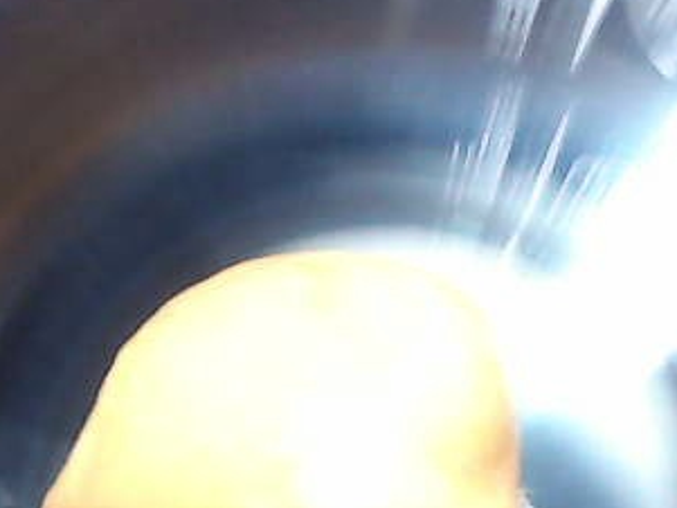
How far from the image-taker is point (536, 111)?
20.4cm

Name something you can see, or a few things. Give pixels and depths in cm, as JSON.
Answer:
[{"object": "orange-brown potato", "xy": [277, 479], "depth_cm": 9.6}]

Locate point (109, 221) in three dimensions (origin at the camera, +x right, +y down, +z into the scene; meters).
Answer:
(-0.047, -0.007, 0.206)

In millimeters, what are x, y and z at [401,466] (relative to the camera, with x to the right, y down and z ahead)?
(6, 21, 99)

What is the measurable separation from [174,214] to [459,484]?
123mm

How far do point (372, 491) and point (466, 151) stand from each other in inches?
5.05

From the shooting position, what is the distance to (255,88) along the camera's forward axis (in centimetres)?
20.1

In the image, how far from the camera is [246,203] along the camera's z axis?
219 mm

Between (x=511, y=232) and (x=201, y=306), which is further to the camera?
(x=511, y=232)

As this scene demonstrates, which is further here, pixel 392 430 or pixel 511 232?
pixel 511 232

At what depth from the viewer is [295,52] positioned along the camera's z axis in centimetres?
19.6

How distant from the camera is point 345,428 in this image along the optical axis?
0.328 ft

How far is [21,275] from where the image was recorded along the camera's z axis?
0.198 m

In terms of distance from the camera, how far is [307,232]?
8.89 inches

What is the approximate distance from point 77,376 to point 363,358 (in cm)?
12.0

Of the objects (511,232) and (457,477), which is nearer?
(457,477)

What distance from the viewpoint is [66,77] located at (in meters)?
0.186
